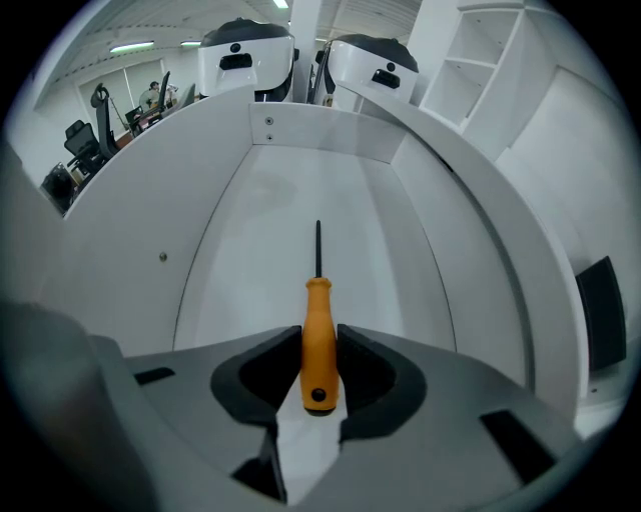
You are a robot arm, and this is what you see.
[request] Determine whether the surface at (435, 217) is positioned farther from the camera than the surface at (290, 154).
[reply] no
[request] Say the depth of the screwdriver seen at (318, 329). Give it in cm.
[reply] approx. 9.8 cm
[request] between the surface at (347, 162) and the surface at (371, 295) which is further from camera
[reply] the surface at (347, 162)
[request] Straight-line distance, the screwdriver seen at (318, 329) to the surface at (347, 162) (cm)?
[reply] approx. 26.7 cm
